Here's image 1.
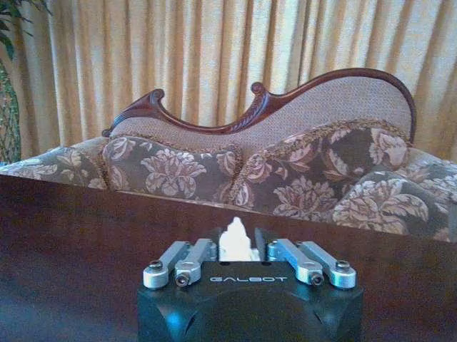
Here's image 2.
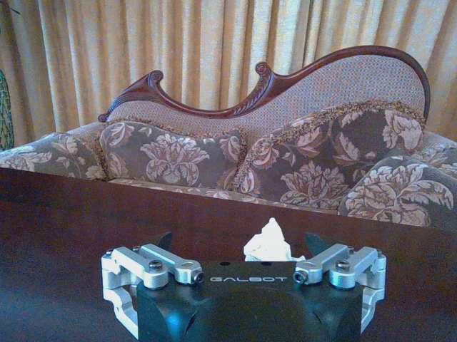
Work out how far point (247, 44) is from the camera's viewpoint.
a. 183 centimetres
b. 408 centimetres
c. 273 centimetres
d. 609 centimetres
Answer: a
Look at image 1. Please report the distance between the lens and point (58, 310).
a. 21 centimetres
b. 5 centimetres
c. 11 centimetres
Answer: a
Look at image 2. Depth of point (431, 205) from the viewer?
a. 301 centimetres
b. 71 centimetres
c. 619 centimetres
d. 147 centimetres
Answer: b
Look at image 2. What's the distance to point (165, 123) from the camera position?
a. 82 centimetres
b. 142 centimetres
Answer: b
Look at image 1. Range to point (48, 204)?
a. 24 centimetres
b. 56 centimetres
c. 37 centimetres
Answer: c
